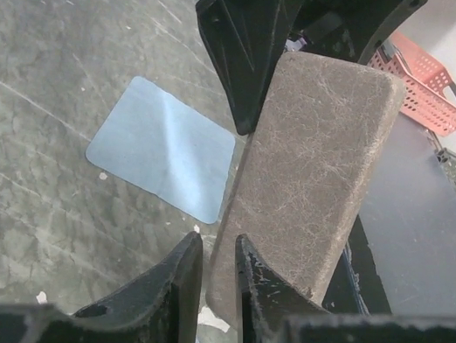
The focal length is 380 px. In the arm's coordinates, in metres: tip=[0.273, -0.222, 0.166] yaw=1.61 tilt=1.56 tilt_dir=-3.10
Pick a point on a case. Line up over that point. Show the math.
Case: pixel (312, 159)
Where the gripper would land: (100, 330)
Offset right in the picture ≈ 0.042 m
Offset up in the picture ≈ 0.045 m
Picture right, in the arm's axes = (cos(yaw), sin(yaw)) = (cos(1.61), sin(1.61)) = (-0.039, 0.999)
Picture up, in the arm's axes = (-sin(yaw), cos(yaw)) = (-0.999, -0.039)
Move = offset right × picture right + offset up × picture up = 0.042 × (-0.039, 0.999) + 0.045 × (-0.999, -0.039) = (-0.047, 0.040) m
Goal = tip + move = (0.273, -0.222) + (-0.047, 0.040) = (0.226, -0.182) m
Distance to move = √((-0.047)² + 0.040²) = 0.062 m
Lined up before the move (within 0.02 m)? 0.062 ≥ 0.02, so no
